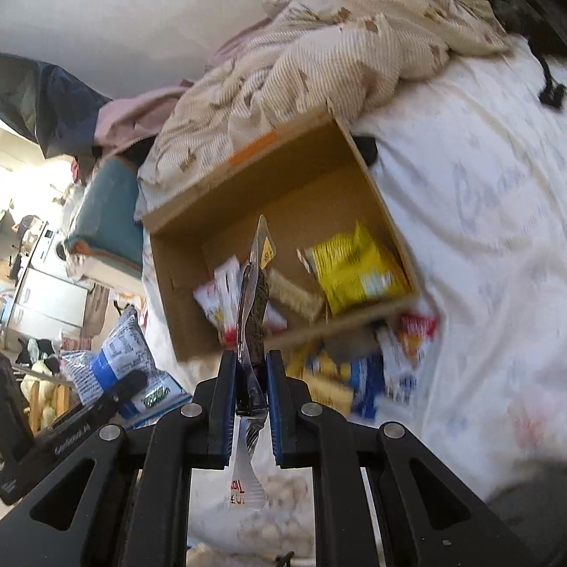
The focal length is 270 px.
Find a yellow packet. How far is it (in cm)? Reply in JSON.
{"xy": [355, 270], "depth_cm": 25.7}
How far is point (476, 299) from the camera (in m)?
0.196
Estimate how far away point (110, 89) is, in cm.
114.0
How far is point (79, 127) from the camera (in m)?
0.736
